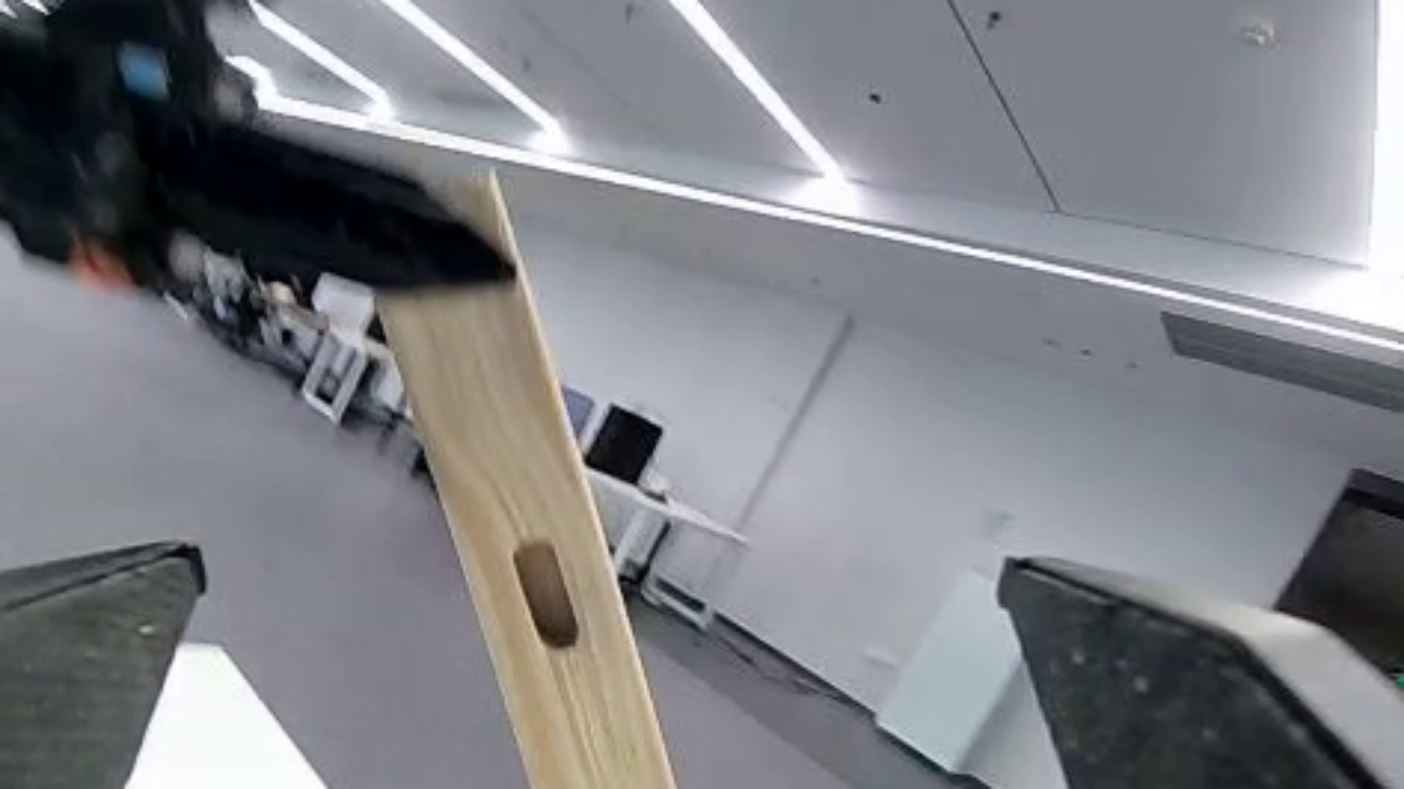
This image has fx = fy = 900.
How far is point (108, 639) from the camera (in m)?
0.076
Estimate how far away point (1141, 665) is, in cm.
7.1
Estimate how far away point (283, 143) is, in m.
0.195
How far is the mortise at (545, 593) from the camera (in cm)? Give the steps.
Actual span ≈ 2.6 cm
Edges: (530, 543), (562, 648)
Apparent span = sqrt((562 - 530)^2 + (648 - 543)^2) = 110 px
Distance = focal length * actual span / apparent span = 900 * 2.6 / 110 = 21.3 cm
